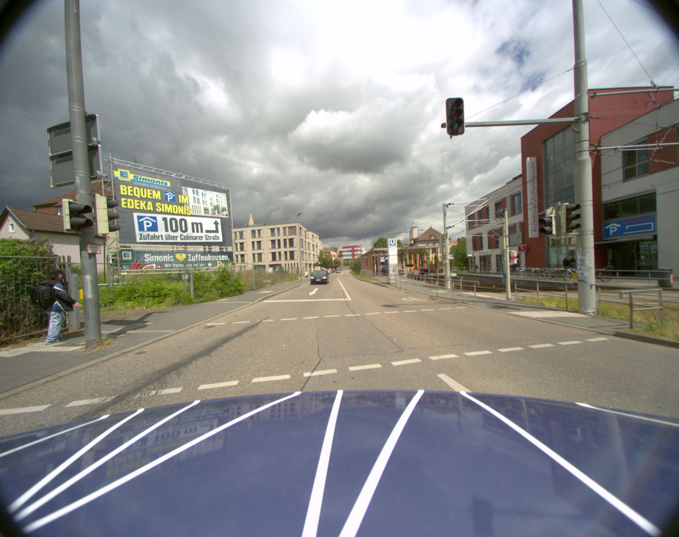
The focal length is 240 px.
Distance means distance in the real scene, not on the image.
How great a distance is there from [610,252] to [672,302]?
2001cm

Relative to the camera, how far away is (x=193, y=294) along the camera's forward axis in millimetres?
11503

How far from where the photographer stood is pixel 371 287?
20.2 m

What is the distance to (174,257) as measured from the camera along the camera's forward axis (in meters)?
14.1

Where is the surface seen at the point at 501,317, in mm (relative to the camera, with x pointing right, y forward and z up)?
(5163, 7674, -1477)

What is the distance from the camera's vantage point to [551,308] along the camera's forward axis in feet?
28.0

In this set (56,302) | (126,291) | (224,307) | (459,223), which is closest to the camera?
(56,302)

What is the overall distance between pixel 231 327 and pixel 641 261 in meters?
30.2

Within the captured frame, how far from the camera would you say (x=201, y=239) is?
15205 millimetres

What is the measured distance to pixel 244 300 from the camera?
1260 cm

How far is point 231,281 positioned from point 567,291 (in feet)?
49.7

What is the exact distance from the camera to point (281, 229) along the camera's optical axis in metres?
65.7

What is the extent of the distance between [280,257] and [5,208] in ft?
163

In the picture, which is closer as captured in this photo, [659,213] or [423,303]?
[423,303]

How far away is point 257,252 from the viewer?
67402 millimetres

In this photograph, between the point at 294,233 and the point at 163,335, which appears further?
the point at 294,233

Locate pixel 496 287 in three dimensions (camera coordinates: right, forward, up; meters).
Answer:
(12.99, 19.89, -1.38)

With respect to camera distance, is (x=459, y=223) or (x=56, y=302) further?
(x=459, y=223)

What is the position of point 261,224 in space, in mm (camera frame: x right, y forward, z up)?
(-22559, 67651, 13314)

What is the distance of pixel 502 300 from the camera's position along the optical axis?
11340 mm

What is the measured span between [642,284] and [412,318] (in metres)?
18.5

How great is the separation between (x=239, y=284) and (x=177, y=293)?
151 inches

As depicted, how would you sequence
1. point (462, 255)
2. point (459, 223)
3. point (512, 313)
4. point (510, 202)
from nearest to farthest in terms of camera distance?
point (512, 313) → point (459, 223) → point (510, 202) → point (462, 255)
